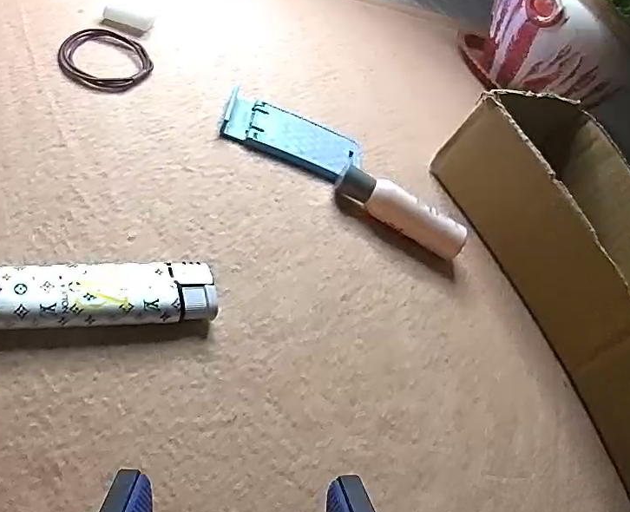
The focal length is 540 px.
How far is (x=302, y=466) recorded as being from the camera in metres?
0.174

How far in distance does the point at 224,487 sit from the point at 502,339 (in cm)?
17.2

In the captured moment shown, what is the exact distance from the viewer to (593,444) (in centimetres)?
25.9

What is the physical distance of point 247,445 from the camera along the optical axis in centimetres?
17.0

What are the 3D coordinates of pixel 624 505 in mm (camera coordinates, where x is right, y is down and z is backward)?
(185, 132, -246)

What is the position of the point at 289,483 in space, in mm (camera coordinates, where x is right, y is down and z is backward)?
(-7, 76, -168)

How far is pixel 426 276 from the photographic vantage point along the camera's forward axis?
0.265 m

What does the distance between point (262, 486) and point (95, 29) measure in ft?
0.823

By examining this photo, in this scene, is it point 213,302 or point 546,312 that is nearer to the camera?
point 213,302

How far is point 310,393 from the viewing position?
193mm

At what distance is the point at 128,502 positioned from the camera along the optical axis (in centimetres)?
9.4

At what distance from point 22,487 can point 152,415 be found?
0.048 m

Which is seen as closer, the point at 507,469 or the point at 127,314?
the point at 127,314

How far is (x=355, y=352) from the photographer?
0.215 meters

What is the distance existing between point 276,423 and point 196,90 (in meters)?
0.180

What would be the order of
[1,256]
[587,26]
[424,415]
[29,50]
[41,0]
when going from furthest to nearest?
1. [587,26]
2. [41,0]
3. [29,50]
4. [424,415]
5. [1,256]

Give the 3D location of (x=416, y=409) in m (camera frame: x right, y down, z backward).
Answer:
(0.043, 0.062, -0.212)

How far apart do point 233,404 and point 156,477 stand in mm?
38

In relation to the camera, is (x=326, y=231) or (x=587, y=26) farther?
(x=587, y=26)

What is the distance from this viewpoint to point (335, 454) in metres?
0.183

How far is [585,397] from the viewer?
27.1cm

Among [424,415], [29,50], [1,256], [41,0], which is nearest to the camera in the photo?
[1,256]

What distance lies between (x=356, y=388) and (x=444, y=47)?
40.3 centimetres
